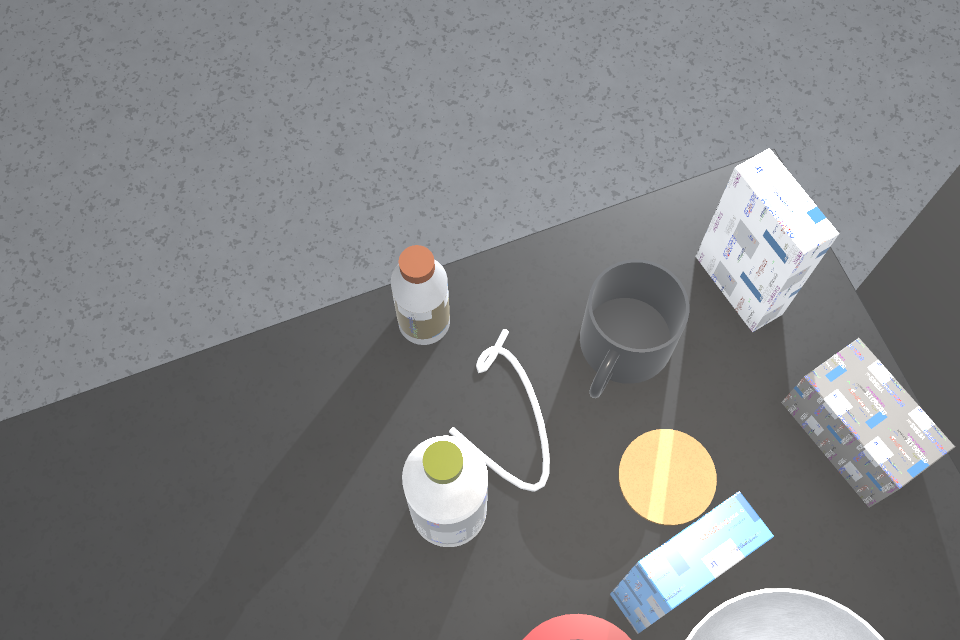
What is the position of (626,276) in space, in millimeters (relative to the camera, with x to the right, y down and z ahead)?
(134, -40, 965)

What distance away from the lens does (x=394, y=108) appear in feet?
6.59

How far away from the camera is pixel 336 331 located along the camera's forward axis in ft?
3.29

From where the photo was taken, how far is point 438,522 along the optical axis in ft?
2.71

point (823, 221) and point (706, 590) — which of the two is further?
point (706, 590)

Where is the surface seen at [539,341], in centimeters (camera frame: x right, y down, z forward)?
(5.6, 2.0, 99.9)

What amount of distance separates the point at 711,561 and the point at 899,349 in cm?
107.7

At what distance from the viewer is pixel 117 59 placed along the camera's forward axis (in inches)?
80.69

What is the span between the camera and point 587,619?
85.7 cm

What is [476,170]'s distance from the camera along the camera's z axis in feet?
6.42

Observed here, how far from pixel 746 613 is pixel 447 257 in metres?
1.12

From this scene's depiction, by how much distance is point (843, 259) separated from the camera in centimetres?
189.0

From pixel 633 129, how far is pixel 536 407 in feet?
3.74

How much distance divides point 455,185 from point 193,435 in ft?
3.50

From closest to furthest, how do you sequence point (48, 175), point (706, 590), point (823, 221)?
point (823, 221) < point (706, 590) < point (48, 175)

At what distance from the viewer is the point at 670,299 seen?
964mm

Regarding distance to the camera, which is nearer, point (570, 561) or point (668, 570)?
point (668, 570)
